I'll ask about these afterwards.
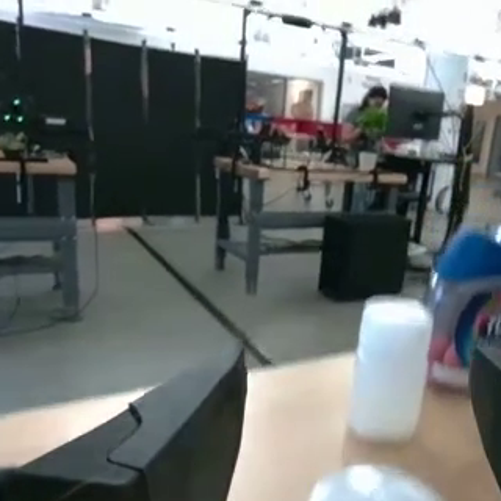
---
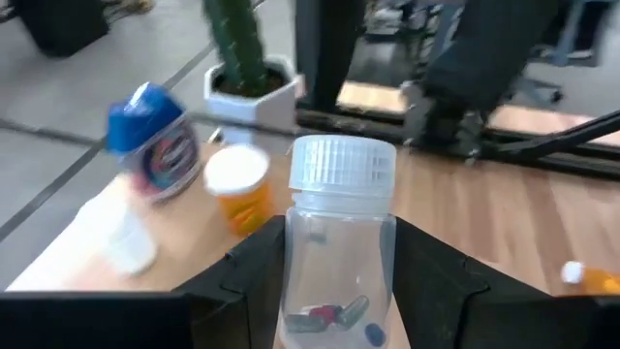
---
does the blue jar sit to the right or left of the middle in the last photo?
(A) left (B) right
A
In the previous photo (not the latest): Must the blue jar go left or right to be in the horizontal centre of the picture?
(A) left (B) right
A
